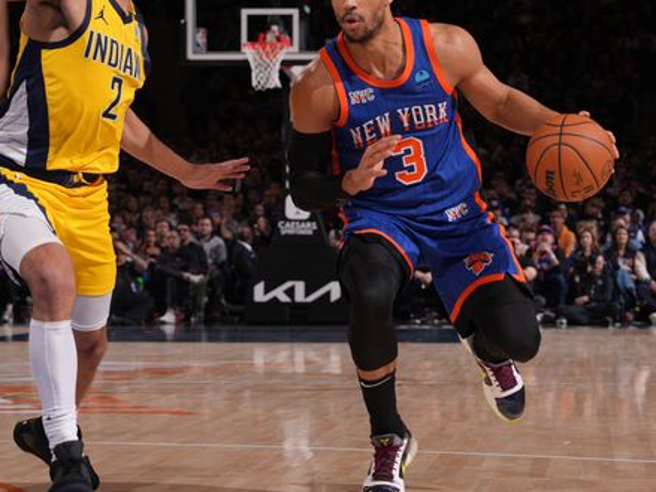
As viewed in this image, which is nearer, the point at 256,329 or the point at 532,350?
the point at 532,350

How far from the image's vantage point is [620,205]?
17.7 metres

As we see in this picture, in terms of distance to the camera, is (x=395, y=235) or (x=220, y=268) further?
(x=220, y=268)

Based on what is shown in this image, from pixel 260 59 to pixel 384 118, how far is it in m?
9.46

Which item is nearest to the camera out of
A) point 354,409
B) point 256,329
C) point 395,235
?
point 395,235

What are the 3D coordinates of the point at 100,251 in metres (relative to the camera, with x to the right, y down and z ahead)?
(-0.80, 0.02, 5.09)

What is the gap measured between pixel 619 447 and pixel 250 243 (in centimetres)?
1114

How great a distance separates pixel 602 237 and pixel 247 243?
14.1 ft

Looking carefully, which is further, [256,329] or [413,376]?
[256,329]

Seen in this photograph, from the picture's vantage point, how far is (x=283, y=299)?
15710 mm

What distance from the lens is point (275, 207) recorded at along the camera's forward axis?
17.8m

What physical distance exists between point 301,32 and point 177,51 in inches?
411

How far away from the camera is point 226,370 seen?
33.9ft

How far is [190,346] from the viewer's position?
1289cm

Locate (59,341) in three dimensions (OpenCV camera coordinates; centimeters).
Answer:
(-87, 31, 470)

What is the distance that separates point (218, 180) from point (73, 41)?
77 cm

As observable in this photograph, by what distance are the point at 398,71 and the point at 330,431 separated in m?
2.24

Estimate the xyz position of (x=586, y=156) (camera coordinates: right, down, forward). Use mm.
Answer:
(887, -307, 4907)

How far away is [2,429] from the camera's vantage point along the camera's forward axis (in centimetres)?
672

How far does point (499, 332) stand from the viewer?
200 inches

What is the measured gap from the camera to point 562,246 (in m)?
16.4

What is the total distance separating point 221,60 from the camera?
1469 cm

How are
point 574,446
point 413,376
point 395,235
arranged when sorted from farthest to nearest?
point 413,376 → point 574,446 → point 395,235
